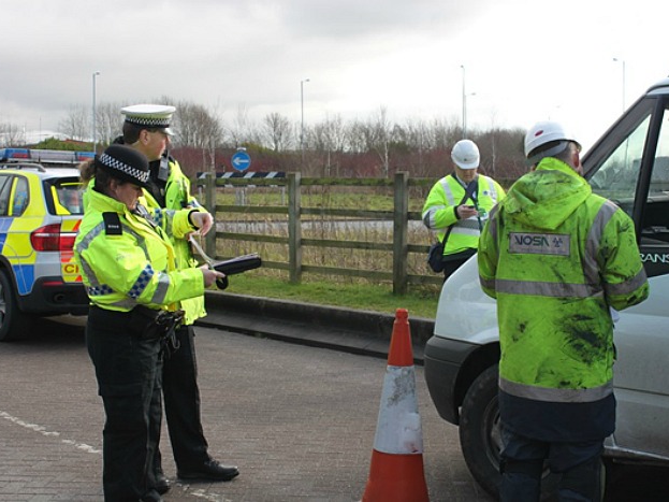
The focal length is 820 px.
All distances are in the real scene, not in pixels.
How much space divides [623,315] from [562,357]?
3.03ft

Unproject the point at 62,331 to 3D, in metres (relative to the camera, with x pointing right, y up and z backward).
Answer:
(-3.20, -0.95, -9.66)

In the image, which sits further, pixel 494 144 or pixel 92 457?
pixel 494 144

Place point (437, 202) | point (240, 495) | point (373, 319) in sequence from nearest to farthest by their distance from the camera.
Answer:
point (240, 495), point (437, 202), point (373, 319)

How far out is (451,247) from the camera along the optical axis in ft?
22.4

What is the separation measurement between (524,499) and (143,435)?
1882 mm

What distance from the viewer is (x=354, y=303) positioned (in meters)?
9.51

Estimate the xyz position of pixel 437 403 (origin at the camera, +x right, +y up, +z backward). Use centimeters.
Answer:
(58, -86, -460)

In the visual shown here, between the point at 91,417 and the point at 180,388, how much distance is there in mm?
1721

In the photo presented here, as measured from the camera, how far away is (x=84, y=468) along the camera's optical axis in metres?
5.08

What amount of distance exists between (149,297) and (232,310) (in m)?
6.69

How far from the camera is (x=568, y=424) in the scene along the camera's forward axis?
307 centimetres

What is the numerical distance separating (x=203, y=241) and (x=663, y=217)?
10204 millimetres

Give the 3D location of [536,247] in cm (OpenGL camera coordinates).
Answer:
(78, 1, -312)

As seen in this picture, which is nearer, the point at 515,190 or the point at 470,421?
the point at 515,190

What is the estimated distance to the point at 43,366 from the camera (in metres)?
7.87

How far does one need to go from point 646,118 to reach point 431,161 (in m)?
32.3

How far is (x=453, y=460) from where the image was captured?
5.16m

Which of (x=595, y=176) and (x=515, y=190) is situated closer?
(x=515, y=190)

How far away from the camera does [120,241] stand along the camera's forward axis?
3.78m

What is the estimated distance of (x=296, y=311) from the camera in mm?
9581

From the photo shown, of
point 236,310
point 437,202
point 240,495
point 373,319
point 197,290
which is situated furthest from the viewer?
point 236,310

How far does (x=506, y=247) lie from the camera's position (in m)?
3.23
